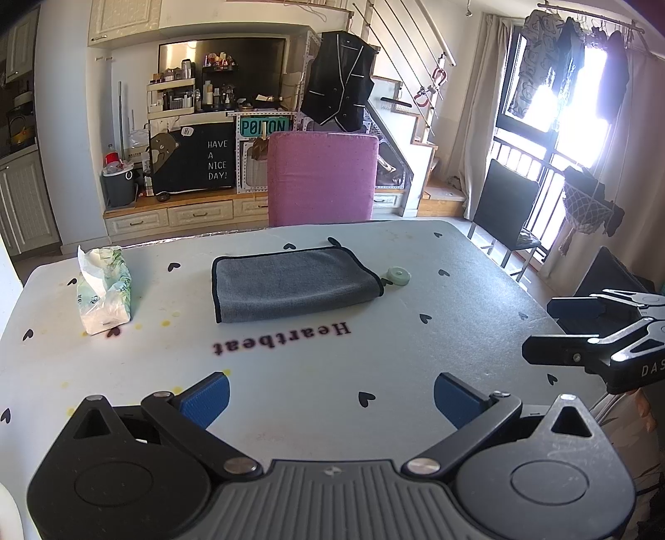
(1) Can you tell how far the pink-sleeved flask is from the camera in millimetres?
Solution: not visible
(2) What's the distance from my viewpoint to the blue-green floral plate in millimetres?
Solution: not in the image
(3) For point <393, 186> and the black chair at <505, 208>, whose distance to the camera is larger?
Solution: point <393, 186>
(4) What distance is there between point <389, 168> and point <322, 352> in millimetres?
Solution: 2276 mm
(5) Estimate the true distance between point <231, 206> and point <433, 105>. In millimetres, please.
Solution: 1809 mm
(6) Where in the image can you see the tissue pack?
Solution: <104, 287>
